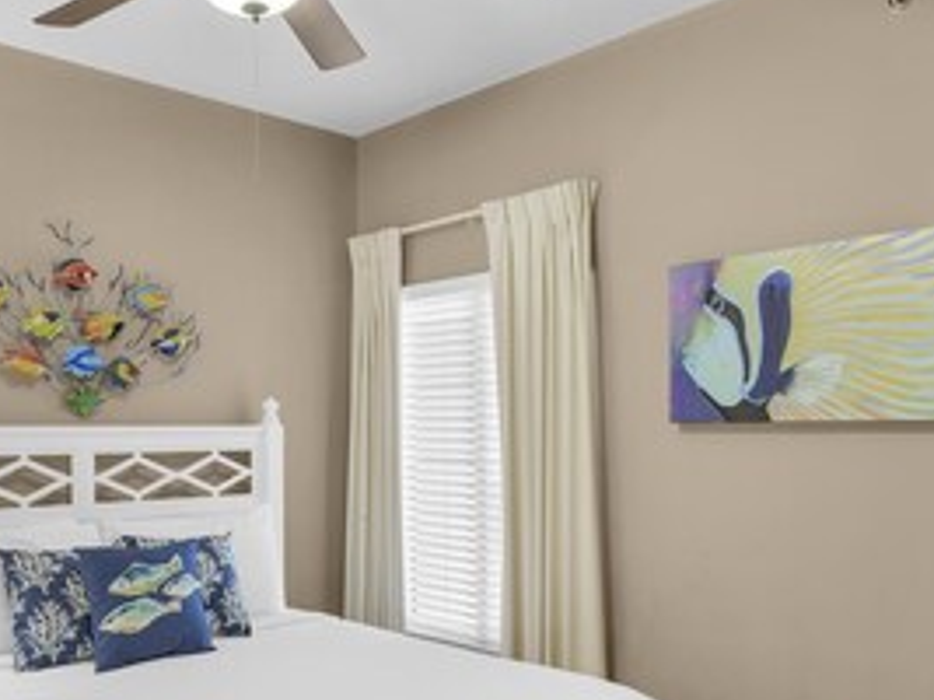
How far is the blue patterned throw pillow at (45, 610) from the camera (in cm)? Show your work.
Endpoints: (38, 549), (57, 667)
Real size ~ 36.0 cm
Apparent size = sqrt((57 - 38)**2 + (667 - 549)**2) = 120 px
Focal length ~ 1000 px
Distance from the camera = focal length * real size / apparent size = 1000 * 36.0 / 120 = 300.0 cm
